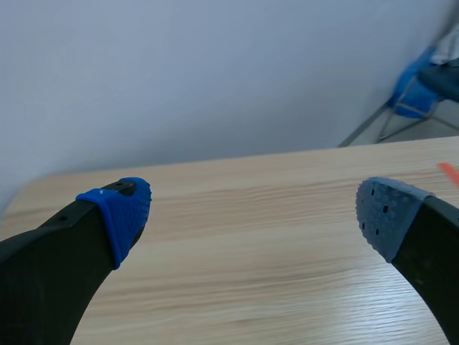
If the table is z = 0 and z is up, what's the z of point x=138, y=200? 21.9cm
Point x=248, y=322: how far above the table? 0.0cm
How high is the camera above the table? 29.7cm
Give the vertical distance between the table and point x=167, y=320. 0.0cm
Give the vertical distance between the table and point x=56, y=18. 19.8cm
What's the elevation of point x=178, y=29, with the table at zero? 13.9cm
